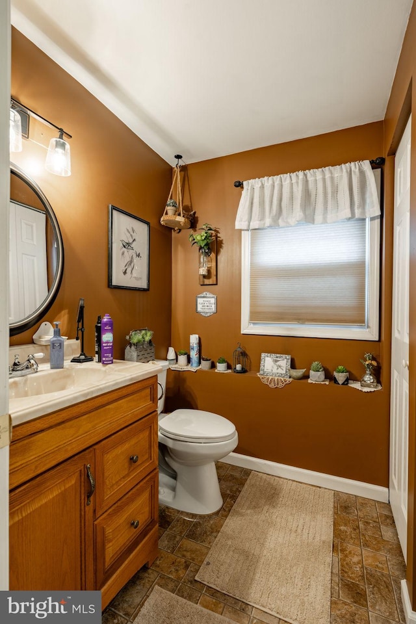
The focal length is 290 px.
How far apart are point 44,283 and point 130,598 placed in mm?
1475

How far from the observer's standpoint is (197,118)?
6.58ft

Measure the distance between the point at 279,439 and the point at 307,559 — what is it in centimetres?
79

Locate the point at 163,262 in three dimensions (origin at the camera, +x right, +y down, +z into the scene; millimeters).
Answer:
(-394, -434, 2557)

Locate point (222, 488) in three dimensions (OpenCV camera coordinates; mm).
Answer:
(102, 1230, 2014)

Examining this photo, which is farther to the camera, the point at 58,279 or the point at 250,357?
the point at 250,357

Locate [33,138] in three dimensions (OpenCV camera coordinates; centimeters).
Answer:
(-86, -86, 142)

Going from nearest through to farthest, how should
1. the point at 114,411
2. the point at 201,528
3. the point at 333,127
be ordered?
the point at 114,411, the point at 201,528, the point at 333,127

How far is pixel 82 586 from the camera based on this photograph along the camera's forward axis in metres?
1.01

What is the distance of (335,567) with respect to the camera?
1398mm

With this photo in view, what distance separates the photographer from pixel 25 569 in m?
0.83

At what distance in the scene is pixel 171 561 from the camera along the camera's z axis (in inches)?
55.7

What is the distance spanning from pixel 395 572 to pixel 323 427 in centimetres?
80

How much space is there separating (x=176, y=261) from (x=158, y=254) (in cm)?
22

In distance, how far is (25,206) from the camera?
1.38 metres

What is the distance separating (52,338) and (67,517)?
2.43 ft

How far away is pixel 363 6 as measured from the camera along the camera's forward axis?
1251 mm

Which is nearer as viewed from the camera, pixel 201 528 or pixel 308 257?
pixel 201 528

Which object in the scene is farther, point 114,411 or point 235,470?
point 235,470

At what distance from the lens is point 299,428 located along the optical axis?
2.12m

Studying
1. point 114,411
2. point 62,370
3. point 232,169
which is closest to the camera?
point 114,411

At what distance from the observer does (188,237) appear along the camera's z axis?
8.57 feet

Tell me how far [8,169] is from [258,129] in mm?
2002
